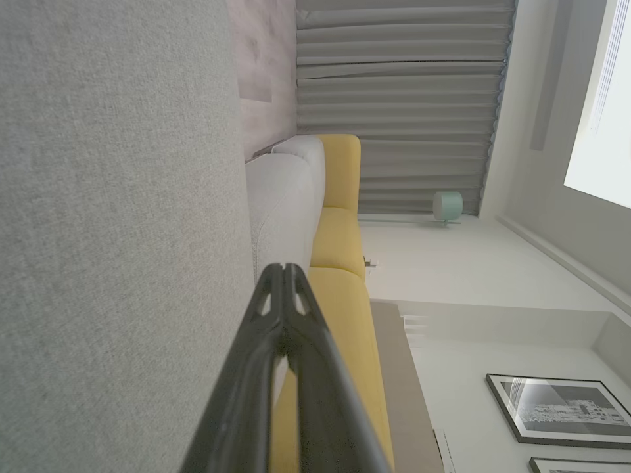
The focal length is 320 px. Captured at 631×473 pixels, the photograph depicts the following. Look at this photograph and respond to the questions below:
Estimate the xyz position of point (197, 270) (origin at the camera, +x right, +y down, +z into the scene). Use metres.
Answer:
(-0.093, 0.027, 0.246)

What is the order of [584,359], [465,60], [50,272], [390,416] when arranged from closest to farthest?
[50,272] → [390,416] → [584,359] → [465,60]

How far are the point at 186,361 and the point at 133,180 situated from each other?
138 mm

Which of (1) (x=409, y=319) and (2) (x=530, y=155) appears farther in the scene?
(2) (x=530, y=155)

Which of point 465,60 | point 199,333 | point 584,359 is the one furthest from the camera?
point 465,60

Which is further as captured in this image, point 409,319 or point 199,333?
point 409,319

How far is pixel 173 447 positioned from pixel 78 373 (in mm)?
117

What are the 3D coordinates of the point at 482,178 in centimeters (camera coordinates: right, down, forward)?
(180.0, -62.7, 367.3)

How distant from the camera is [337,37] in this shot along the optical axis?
10.695 feet

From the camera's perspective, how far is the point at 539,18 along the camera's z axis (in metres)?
3.055

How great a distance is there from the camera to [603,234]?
2402 millimetres

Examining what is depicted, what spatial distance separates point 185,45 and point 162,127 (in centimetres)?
8.5

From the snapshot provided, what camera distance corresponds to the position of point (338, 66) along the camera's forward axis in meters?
3.352

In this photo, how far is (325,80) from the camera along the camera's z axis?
340.4 cm

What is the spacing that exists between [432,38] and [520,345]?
2830 millimetres

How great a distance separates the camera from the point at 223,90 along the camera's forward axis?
32.5 cm

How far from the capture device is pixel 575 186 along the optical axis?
8.818 ft

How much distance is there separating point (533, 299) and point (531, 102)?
2.196 m

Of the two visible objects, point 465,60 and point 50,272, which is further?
point 465,60

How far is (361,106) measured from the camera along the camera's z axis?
347.6 cm

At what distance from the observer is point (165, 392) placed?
19.7cm

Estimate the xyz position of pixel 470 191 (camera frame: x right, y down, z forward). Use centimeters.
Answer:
(169.5, -49.3, 372.7)

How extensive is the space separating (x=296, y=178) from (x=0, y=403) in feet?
3.694
